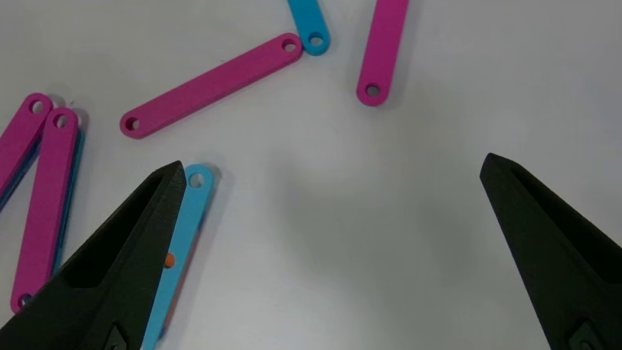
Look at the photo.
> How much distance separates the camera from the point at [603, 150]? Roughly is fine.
24 cm or so.
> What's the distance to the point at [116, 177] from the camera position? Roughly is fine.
The camera is 25 cm from the point at [116, 177].
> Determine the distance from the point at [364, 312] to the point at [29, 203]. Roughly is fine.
Close to 21 cm.
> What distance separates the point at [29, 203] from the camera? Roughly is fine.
It's 23 cm away.
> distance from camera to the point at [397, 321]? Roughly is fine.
Close to 22 cm.
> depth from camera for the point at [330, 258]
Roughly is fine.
Depth: 23 cm.
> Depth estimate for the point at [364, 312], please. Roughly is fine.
The camera is 22 cm from the point at [364, 312].
